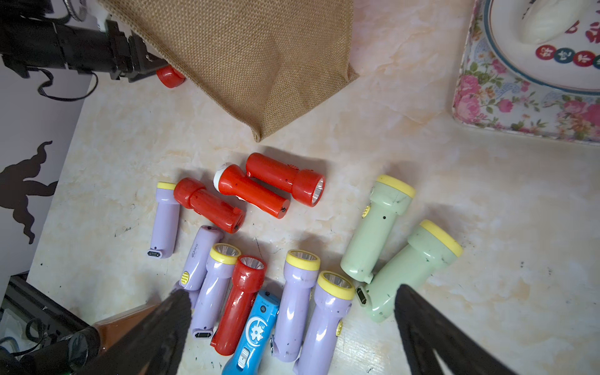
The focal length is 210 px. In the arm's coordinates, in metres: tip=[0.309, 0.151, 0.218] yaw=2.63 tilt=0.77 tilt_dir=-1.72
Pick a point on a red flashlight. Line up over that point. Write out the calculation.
Red flashlight: pixel (190, 193)
Going straight down, the gripper lands at: (340, 260)
Offset right in the picture ≈ -0.234 m
Offset up in the picture ≈ 0.089 m
Picture right, in the arm's axes = (cos(yaw), sin(yaw)) = (cos(2.63), sin(2.63)) = (-0.872, 0.490)
Picture up, in the arm's axes = (-sin(yaw), cos(yaw)) = (-0.490, -0.872)
Move = offset right × picture right + offset up × picture up = -0.234 × (-0.872, 0.490) + 0.089 × (-0.490, -0.872) = (0.160, -0.192) m
Target = tip + move = (0.309, 0.151) + (0.160, -0.192) = (0.469, -0.041) m
Distance to move = √(0.160² + (-0.192)²) = 0.250 m
Lined up to begin with (within 0.02 m)? 0.250 ≥ 0.02, so no
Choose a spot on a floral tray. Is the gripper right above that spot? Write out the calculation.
Floral tray: pixel (498, 102)
Going straight down, the gripper lands at: (340, 260)
Offset right in the picture ≈ 0.200 m
Offset up in the picture ≈ 0.180 m
Picture right, in the arm's axes = (cos(yaw), sin(yaw)) = (cos(2.63), sin(2.63)) = (-0.872, 0.490)
Picture up, in the arm's axes = (-sin(yaw), cos(yaw)) = (-0.490, -0.872)
Move = offset right × picture right + offset up × picture up = 0.200 × (-0.872, 0.490) + 0.180 × (-0.490, -0.872) = (-0.263, -0.059) m
Target = tip + move = (0.309, 0.151) + (-0.263, -0.059) = (0.046, 0.092) m
Distance to move = √((-0.263)² + (-0.059)²) = 0.270 m
Lined up (within 0.02 m)? 0.270 ≥ 0.02, so no
